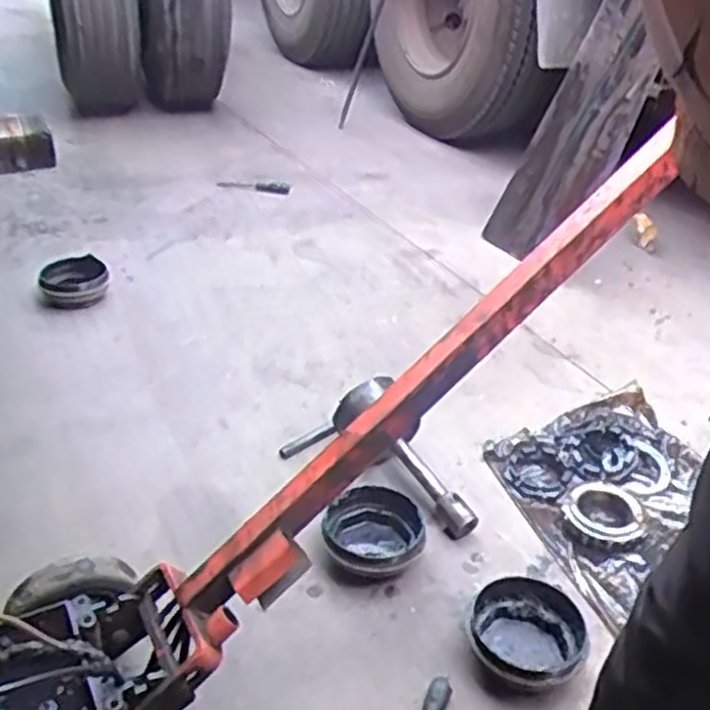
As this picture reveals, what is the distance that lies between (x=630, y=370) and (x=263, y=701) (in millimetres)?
1078

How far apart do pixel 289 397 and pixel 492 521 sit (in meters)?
0.496

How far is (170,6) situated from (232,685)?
2.365m

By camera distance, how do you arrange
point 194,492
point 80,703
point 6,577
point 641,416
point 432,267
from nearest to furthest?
point 80,703, point 6,577, point 194,492, point 641,416, point 432,267

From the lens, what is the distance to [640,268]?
2.097m

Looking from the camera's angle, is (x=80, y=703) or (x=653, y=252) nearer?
(x=80, y=703)

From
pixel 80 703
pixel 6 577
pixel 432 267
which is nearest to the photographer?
pixel 80 703

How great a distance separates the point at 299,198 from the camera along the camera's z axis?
7.947 feet

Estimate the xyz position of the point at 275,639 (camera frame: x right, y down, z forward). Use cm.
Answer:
(-11.4, 40.7, 108.5)

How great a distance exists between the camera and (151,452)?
4.553 feet

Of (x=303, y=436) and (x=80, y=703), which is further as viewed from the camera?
(x=303, y=436)

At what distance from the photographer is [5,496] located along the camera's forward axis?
4.179ft

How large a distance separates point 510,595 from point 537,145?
1357 millimetres

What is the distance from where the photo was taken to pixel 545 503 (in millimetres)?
1318

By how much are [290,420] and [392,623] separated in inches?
19.50

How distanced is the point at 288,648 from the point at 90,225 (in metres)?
1.482

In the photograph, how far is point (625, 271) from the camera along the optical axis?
2.096m

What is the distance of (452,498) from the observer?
4.106ft

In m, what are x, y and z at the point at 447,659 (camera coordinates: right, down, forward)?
(0.127, 0.420, 1.043)

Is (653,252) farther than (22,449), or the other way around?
(653,252)

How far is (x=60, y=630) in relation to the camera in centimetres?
87.3

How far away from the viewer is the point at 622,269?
210.3 cm

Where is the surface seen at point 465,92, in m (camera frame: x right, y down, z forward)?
(0.383, -0.913, 2.632)
